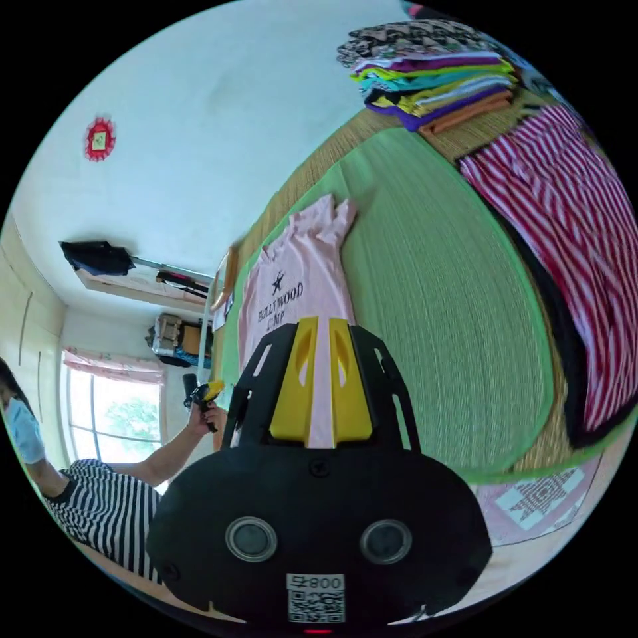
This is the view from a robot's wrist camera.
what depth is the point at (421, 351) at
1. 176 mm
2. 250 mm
2
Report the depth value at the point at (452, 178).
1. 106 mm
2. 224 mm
2
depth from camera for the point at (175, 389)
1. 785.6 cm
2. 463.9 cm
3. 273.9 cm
3
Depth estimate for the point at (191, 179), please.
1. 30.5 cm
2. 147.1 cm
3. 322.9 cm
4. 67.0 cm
4
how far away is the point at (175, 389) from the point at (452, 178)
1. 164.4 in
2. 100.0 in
1
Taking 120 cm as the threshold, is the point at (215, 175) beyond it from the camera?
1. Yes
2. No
2
